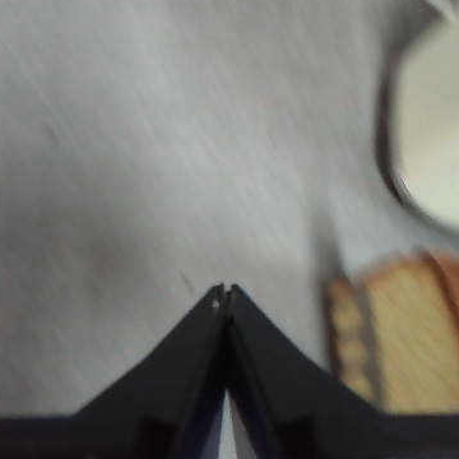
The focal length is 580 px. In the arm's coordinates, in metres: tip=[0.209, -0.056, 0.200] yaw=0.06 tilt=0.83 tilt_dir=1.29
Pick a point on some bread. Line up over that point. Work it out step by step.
Bread: at (421, 333)
Going straight down, the gripper lands at: (98, 380)
Offset right in the image ≈ 0.125 m
Offset up in the image ≈ 0.015 m
Image right, in the arm's axes = (cos(yaw), sin(yaw)) = (cos(0.06), sin(0.06)) = (0.998, 0.060)
Image up, in the arm's axes = (-sin(yaw), cos(yaw)) = (-0.060, 0.998)
Move = offset right × image right + offset up × image up = 0.125 × (0.998, 0.060) + 0.015 × (-0.060, 0.998) = (0.124, 0.022) m
New position = tip + move = (0.209, -0.056) + (0.124, 0.022) = (0.333, -0.034) m
Length of the move = √(0.124² + 0.022²) = 0.126 m
Lined up before the move (within 0.02 m)? 0.126 ≥ 0.02, so no
